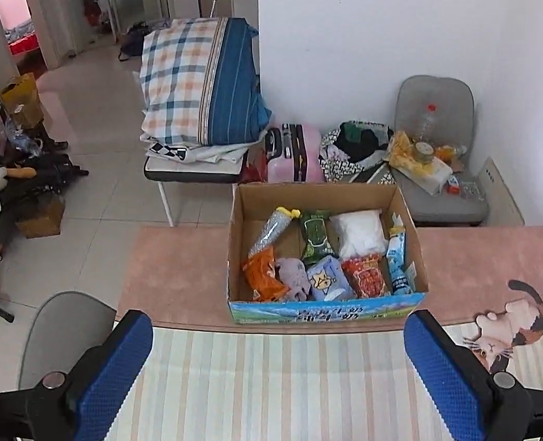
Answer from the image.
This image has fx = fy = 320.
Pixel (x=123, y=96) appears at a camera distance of 248.0 cm.
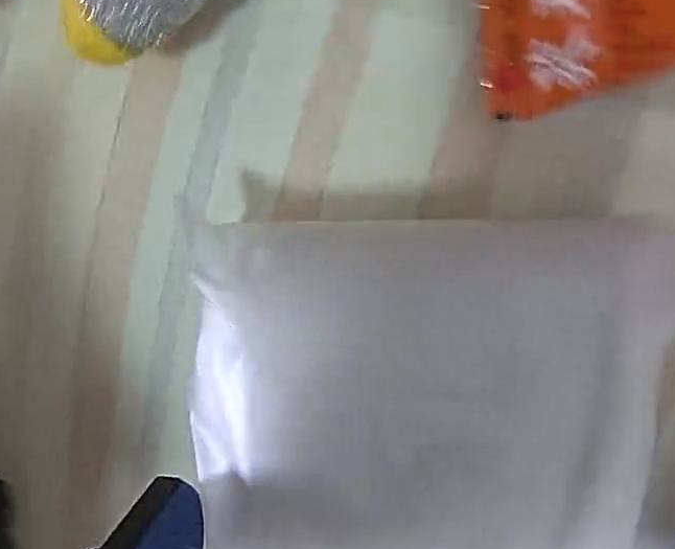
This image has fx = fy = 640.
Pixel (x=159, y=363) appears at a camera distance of 14.0 cm.
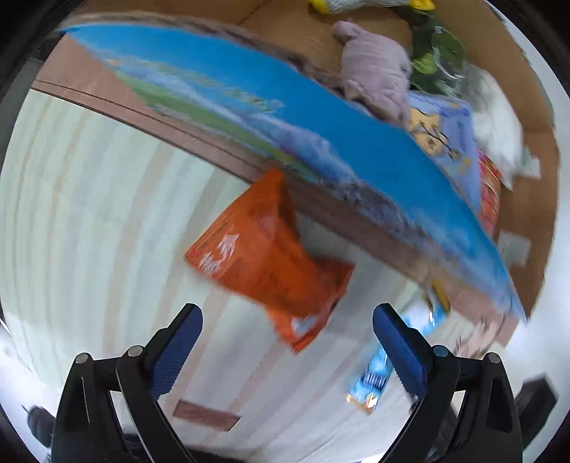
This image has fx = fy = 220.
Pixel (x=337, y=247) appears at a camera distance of 16.8 cm.
